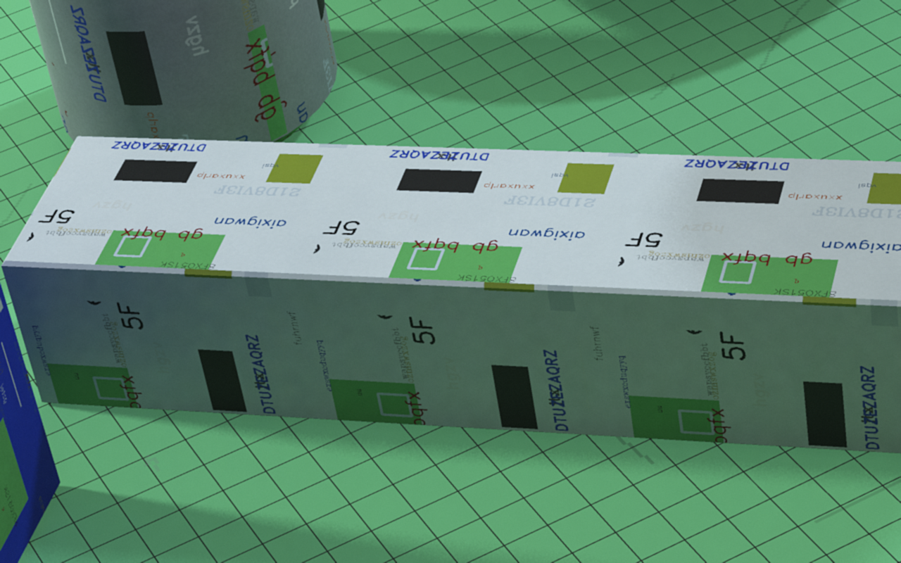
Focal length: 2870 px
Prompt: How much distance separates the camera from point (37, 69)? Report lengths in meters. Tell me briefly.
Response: Looks like 0.720 m.

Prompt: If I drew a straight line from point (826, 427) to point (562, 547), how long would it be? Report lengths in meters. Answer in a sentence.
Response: My estimate is 0.057 m.

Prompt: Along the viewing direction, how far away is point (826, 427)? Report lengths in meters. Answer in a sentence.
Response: Its depth is about 0.562 m.

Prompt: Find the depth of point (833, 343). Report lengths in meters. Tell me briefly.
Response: Approximately 0.549 m.

